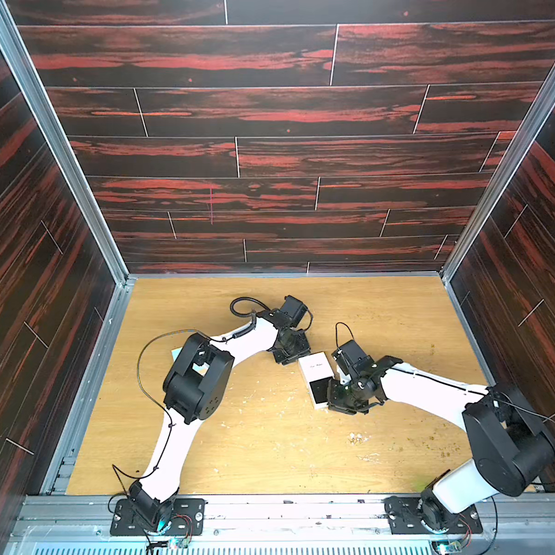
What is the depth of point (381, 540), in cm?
73.1
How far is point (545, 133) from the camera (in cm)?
81.7
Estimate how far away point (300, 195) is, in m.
0.991
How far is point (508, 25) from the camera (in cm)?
69.8
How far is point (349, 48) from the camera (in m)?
0.718
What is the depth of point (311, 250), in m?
1.163
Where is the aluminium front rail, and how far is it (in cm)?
(302, 525), 74.9 cm
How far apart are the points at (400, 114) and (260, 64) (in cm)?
35.3
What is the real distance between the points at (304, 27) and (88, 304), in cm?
91.1
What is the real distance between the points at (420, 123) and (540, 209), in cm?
36.0
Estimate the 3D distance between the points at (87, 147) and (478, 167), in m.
1.063
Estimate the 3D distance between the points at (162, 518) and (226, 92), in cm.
92.3
